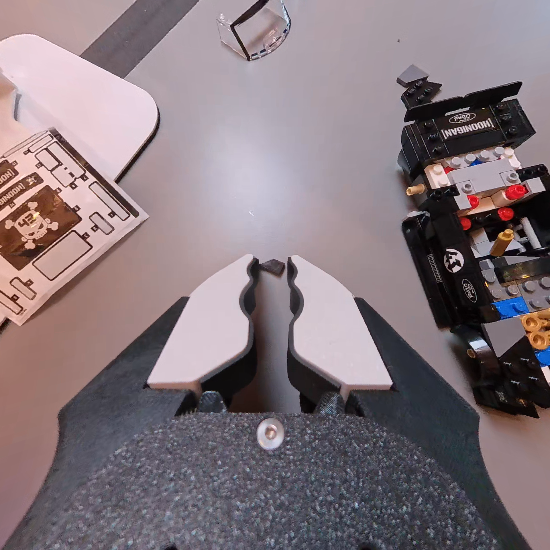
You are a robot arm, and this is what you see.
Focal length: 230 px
> quick check: the point at x=72, y=137 or the point at x=210, y=348 closer to cam?
The point at x=210, y=348, by the look of it.
> Depth to the point at x=319, y=26, please.
182 mm or so.
> The point at x=453, y=485 vs the point at x=382, y=239, which is nearer the lens?
Pretty sure it's the point at x=453, y=485.
> farther from camera: the point at x=534, y=61 or the point at x=154, y=2?
Looks like the point at x=154, y=2.
